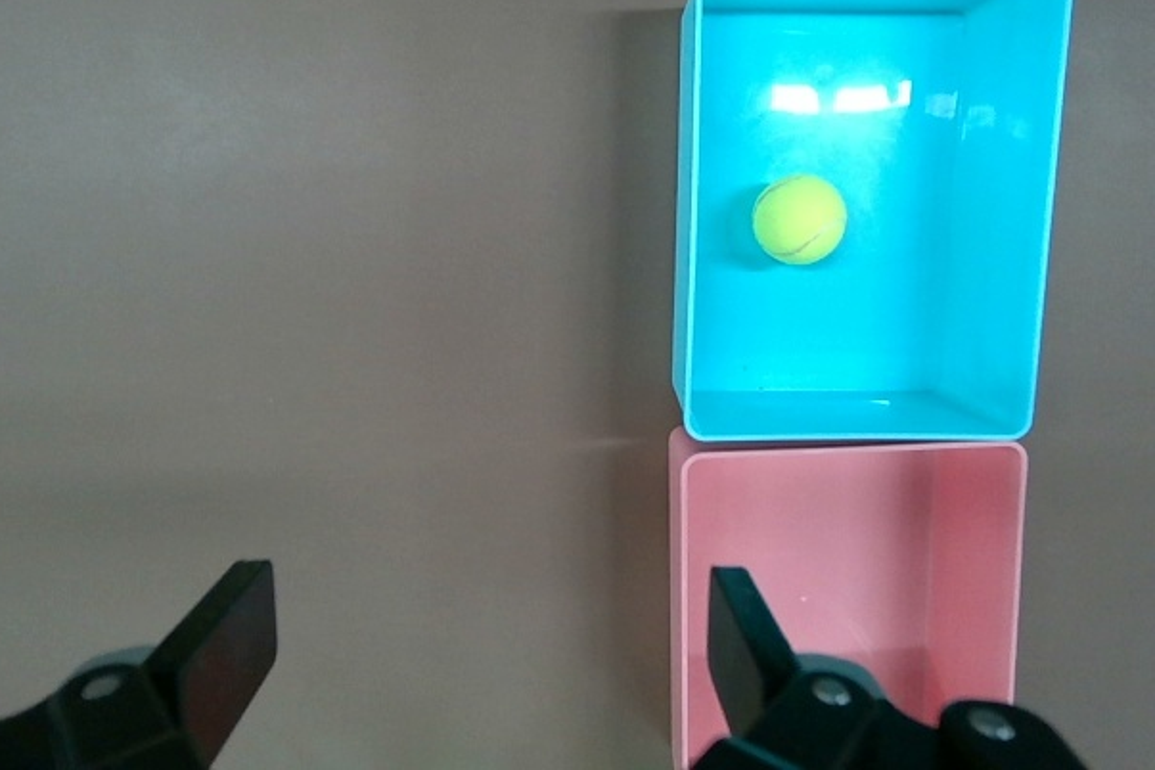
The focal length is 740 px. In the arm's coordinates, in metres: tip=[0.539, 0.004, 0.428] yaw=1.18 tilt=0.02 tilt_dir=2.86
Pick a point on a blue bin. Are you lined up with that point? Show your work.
Blue bin: pixel (684, 196)
Going straight down, the gripper lands at: (529, 335)
Gap right in the picture ≈ 0.113 m
Gap up in the picture ≈ 0.105 m
Picture right, in the arm's axes = (cos(yaw), sin(yaw)) = (cos(1.18), sin(1.18)) = (0.381, 0.925)
Picture up, in the arm's axes = (-sin(yaw), cos(yaw)) = (-0.925, 0.381)
Move = gap right × picture right + gap up × picture up = 0.113 × (0.381, 0.925) + 0.105 × (-0.925, 0.381) = (-0.054, 0.145) m
Goal = tip + move = (0.539, 0.004) + (-0.054, 0.145) = (0.485, 0.149) m
Length of the move = √((-0.054)² + 0.145²) = 0.155 m
Lined up (within 0.02 m)? 0.155 ≥ 0.02, so no
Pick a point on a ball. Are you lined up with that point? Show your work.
Ball: pixel (799, 223)
Going straight down, the gripper lands at: (529, 335)
Gap right in the picture ≈ 0.190 m
Gap up in the picture ≈ 0.086 m
Picture right, in the arm's axes = (cos(yaw), sin(yaw)) = (cos(1.18), sin(1.18)) = (0.381, 0.925)
Picture up, in the arm's axes = (-sin(yaw), cos(yaw)) = (-0.925, 0.381)
Move = gap right × picture right + gap up × picture up = 0.190 × (0.381, 0.925) + 0.086 × (-0.925, 0.381) = (-0.007, 0.209) m
Goal = tip + move = (0.539, 0.004) + (-0.007, 0.209) = (0.532, 0.213) m
Length of the move = √((-0.007)² + 0.209²) = 0.209 m
Lined up (within 0.02 m)? 0.209 ≥ 0.02, so no
